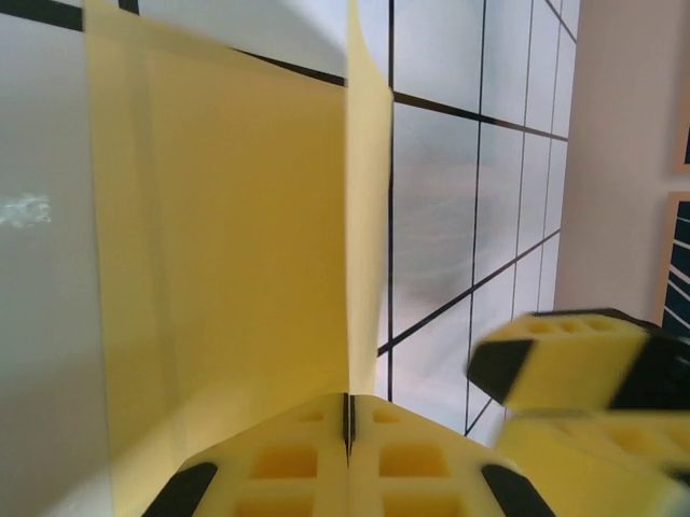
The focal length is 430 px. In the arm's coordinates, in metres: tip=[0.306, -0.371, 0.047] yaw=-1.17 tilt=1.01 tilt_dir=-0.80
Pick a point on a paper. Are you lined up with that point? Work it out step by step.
Paper: at (237, 248)
Spot straight below the gripper: (238, 377)
Error right in the picture ≈ 0.001 m
Error up in the picture ≈ 0.035 m
Picture right, in the arm's axes = (cos(yaw), sin(yaw)) = (cos(-1.17), sin(-1.17)) = (0.390, -0.921)
Picture up, in the arm's axes = (-sin(yaw), cos(yaw)) = (0.921, 0.390)
Move = error right · picture right + error up · picture up = 0.001 · (0.390, -0.921) + 0.035 · (0.921, 0.390) = (0.033, 0.013) m
Target = tip + move = (0.306, -0.371) + (0.033, 0.013) = (0.339, -0.358) m
Distance to move = √(0.033² + 0.013²) = 0.035 m
Lined up (within 0.02 m)? 0.035 ≥ 0.02, so no
